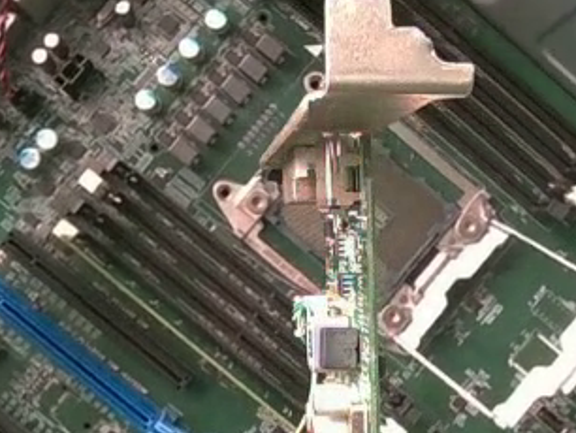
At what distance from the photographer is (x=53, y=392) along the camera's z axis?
0.290m

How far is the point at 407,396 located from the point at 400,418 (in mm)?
11

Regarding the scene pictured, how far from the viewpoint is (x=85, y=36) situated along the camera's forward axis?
11.64 inches

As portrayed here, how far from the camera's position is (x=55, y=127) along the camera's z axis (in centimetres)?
29.4

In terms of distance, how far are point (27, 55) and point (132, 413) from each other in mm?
144

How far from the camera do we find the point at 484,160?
297 millimetres

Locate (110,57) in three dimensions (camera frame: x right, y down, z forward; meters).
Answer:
(-0.070, -0.062, 0.296)

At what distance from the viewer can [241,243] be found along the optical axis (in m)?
0.293

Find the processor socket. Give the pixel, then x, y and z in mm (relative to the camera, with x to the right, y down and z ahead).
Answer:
(488,296), at (81, 33, 297)

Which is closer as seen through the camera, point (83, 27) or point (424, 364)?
point (424, 364)

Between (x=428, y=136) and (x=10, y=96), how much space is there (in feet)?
0.522

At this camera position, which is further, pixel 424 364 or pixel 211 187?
pixel 211 187

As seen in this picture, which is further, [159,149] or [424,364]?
[159,149]

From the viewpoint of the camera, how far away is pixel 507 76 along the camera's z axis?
0.299 metres

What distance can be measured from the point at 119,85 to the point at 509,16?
15.3 cm

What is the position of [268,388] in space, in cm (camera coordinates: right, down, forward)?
(-0.8, 6.8, 28.8)

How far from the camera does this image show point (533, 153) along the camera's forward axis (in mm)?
297

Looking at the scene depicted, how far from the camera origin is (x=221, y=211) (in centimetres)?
29.4

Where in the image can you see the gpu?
(341, 322)
